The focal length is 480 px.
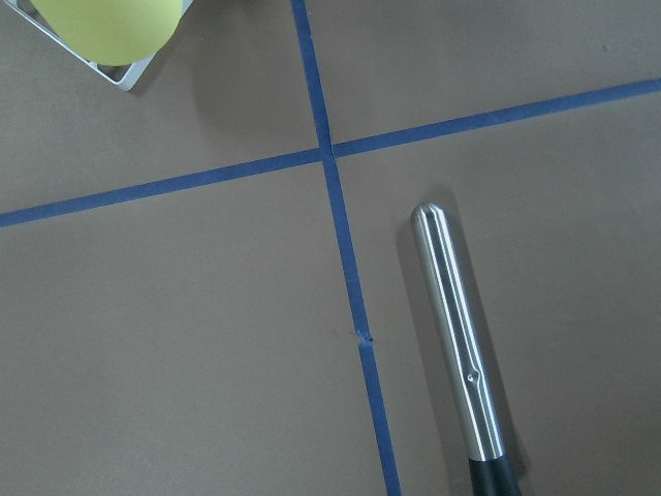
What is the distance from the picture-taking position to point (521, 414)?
33.7 cm

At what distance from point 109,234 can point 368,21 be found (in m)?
0.244

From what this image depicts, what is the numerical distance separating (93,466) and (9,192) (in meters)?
0.213

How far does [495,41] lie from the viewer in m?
0.342

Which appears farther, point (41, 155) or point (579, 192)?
point (41, 155)

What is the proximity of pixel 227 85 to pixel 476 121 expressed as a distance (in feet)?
0.596

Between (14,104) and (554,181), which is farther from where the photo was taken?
(14,104)

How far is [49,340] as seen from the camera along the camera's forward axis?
35.6 cm

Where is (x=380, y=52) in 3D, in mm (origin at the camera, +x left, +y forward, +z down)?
(-36, 346, -143)

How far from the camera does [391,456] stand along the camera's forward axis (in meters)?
0.341

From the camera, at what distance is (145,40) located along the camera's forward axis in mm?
265

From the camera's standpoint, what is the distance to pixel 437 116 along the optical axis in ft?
1.126

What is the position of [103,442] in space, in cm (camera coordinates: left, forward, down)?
(16.7, 35.3, 14.1)

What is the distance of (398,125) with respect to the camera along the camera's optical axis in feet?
1.131

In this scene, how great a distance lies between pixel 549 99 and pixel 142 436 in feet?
1.249

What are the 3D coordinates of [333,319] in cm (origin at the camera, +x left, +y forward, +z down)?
(-0.1, 34.5, 5.0)

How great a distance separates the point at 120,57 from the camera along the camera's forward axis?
27.0cm

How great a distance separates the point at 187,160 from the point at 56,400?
203mm

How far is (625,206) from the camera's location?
0.335m

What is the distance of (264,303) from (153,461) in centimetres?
14.2
